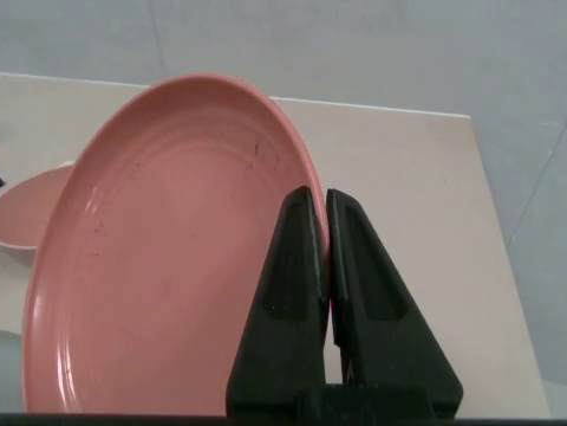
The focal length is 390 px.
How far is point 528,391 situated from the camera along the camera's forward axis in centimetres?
34.4

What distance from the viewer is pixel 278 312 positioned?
8.3 centimetres

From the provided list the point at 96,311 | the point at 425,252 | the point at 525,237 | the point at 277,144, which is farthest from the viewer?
the point at 525,237

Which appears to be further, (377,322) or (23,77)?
(23,77)

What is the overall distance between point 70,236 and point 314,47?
2.037 ft

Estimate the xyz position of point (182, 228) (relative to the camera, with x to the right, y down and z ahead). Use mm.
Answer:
(-45, 7, 173)

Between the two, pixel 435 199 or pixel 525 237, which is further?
pixel 525 237

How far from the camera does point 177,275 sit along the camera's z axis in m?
0.170

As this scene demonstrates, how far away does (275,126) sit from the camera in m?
0.141

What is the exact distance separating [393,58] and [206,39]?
35.9 centimetres

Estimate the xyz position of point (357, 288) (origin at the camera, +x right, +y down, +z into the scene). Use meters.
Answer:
(0.017, 0.018, 0.089)

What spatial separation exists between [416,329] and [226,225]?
97 millimetres

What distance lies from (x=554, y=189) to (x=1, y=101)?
1.191 metres

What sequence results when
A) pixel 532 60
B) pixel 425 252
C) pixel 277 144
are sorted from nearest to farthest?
pixel 277 144
pixel 425 252
pixel 532 60

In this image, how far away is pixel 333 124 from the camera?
731mm

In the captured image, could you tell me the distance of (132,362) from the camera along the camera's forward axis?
0.170 metres

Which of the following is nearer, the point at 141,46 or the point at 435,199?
the point at 435,199

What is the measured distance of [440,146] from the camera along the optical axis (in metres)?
0.662

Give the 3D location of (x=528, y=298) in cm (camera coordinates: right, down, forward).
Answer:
(63.0, 22.0, 96.5)

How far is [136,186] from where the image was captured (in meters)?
0.190

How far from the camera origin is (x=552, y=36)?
1.979 feet

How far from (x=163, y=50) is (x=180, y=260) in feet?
2.403

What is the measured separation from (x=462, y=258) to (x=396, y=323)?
0.453 meters
